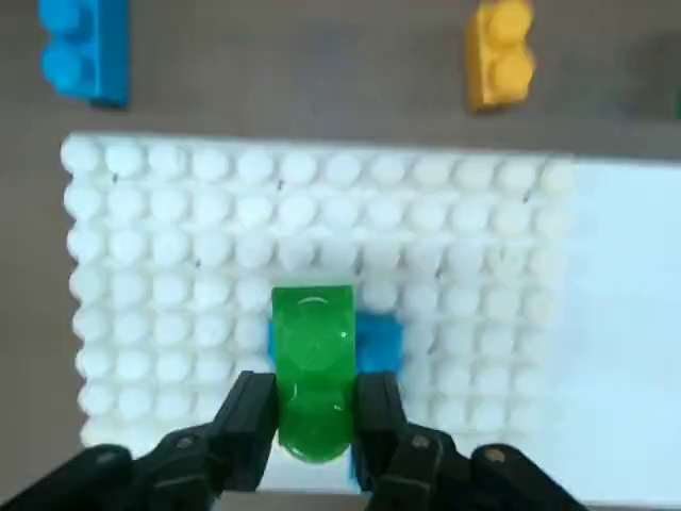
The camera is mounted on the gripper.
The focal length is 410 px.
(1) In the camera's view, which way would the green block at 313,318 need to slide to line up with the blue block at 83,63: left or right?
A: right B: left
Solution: B
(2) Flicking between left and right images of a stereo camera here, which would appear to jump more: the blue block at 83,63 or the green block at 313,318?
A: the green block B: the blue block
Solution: A
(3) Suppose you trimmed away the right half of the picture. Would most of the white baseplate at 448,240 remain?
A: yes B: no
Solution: B
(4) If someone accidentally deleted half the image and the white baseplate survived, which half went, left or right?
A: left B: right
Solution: A
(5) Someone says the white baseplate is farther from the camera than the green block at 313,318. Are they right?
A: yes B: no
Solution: A
